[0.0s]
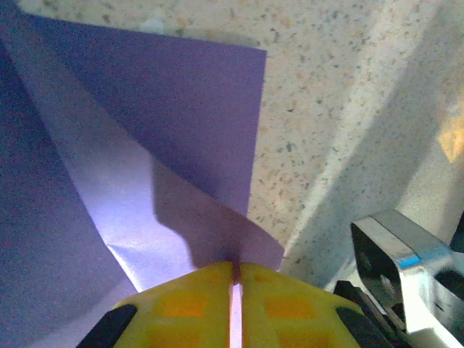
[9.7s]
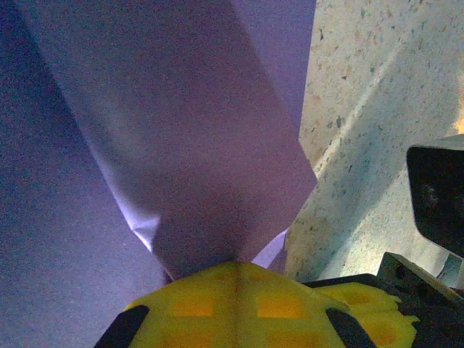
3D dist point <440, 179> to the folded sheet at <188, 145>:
9.9 cm
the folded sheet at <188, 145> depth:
6.1 cm
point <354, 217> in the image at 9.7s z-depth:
15.1 cm
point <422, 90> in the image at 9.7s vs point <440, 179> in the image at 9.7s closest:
point <440, 179> in the image at 9.7s
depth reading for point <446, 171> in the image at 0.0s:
33.8 cm
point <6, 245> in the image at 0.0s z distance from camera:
6.8 cm
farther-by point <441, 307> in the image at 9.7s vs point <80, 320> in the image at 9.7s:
3.7 cm
